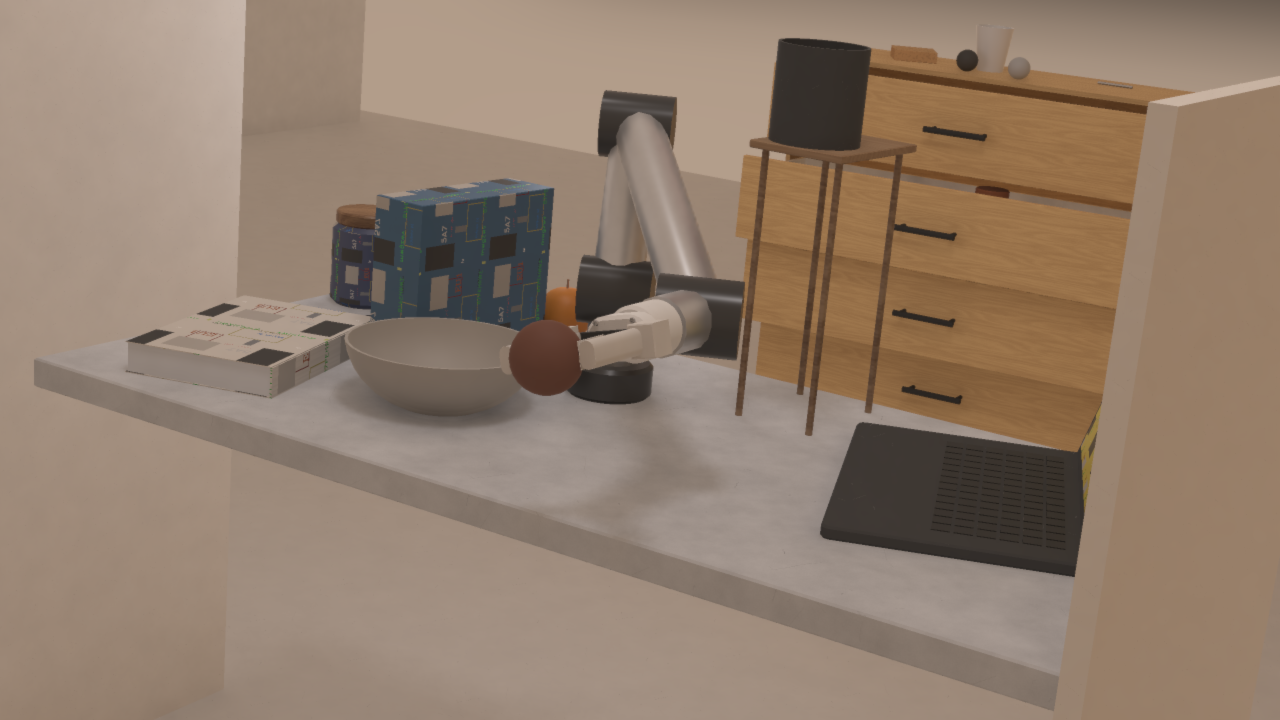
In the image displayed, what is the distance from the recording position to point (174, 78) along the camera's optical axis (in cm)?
232.3

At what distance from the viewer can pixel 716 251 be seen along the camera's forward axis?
579.7 centimetres

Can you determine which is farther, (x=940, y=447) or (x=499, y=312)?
(x=499, y=312)

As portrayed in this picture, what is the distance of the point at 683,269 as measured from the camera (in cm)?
166.5

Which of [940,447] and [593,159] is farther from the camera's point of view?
[593,159]

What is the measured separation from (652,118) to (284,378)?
44.7 centimetres

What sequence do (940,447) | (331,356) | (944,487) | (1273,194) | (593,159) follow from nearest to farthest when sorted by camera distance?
(1273,194) → (944,487) → (940,447) → (331,356) → (593,159)

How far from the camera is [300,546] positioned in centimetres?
317.6

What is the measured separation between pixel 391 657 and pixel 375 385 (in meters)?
1.07

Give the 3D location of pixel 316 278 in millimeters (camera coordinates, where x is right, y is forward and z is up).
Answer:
(-845, 5015, 213)

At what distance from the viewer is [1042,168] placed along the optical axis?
3281 millimetres

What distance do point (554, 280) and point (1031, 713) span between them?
2672mm

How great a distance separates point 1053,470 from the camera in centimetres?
179.0

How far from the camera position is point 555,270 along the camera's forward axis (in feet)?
17.56

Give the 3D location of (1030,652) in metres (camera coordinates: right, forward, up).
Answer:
(0.285, 1.399, -0.213)

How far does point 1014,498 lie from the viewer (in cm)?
170.0

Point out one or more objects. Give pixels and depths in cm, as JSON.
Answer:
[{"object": "book", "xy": [246, 346], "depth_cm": 189.4}, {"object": "mug", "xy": [819, 94], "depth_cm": 180.1}]

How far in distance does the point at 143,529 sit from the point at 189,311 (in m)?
0.28
